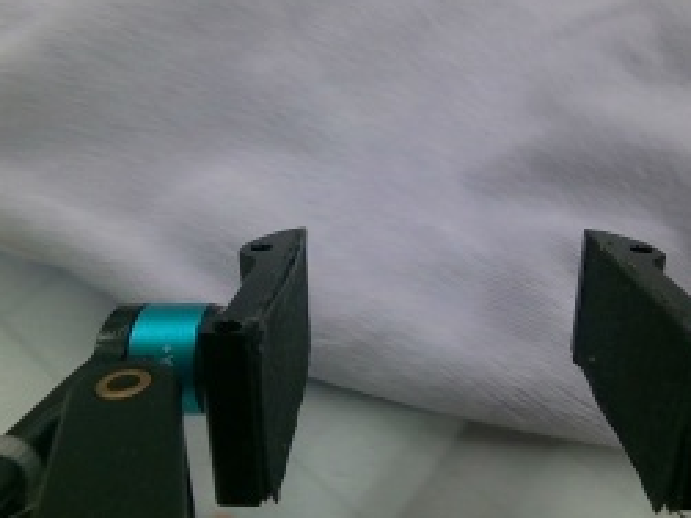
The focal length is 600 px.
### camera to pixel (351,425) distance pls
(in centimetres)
13.0 centimeters

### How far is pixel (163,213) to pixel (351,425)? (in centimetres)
7.1 centimeters

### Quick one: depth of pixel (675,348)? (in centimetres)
7.2 centimeters

